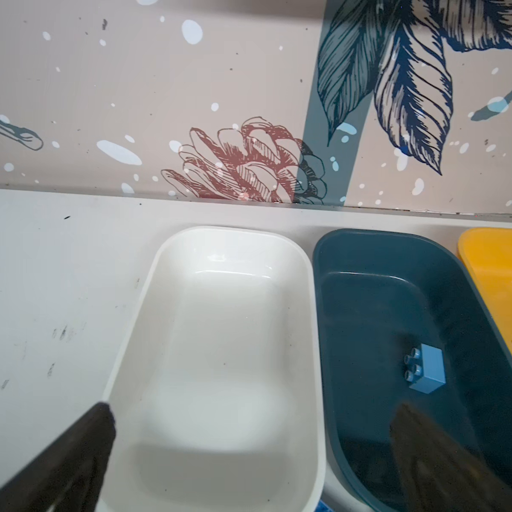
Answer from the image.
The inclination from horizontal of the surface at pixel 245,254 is 80 deg.
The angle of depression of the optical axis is 50 deg.
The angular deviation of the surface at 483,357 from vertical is 6 deg.
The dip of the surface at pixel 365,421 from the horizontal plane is 3 deg.
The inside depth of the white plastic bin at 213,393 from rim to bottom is 2.5 inches.
